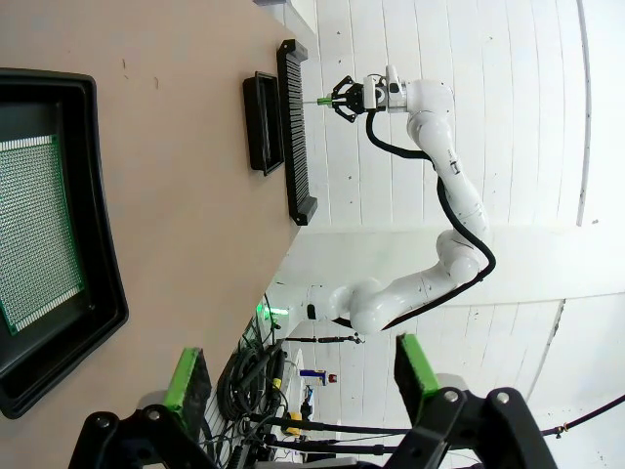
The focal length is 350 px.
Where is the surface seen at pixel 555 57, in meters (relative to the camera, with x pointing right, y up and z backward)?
(1.493, 1.111, -1.579)

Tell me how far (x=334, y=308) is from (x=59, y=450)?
94.0 cm

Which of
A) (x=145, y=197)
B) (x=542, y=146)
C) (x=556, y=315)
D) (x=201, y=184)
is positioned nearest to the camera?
(x=145, y=197)

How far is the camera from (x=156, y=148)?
1.094 feet

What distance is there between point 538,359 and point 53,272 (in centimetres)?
294.5

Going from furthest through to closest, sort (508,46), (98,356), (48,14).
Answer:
(508,46) → (98,356) → (48,14)

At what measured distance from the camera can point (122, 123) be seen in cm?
27.6

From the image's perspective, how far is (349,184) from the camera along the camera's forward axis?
6.782 ft

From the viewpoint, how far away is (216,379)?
464 mm

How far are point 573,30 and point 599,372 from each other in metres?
2.700

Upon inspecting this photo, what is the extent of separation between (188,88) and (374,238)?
72.46 inches

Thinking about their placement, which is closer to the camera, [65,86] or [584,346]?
[65,86]

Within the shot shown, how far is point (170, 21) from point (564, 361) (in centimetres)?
313.0

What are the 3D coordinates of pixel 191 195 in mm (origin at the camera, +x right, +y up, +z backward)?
(-146, 53, -414)

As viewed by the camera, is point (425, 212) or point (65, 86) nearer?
point (65, 86)

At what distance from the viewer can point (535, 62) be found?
1.634 metres

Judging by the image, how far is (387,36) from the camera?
1.748 m

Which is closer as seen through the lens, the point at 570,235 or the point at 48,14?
the point at 48,14

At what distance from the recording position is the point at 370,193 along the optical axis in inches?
81.19

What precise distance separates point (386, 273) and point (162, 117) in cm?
199.5

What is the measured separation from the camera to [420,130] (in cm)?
81.2

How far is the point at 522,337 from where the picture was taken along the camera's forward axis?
2.179m

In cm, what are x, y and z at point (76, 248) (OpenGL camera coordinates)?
(-17.7, -0.7, -22.5)
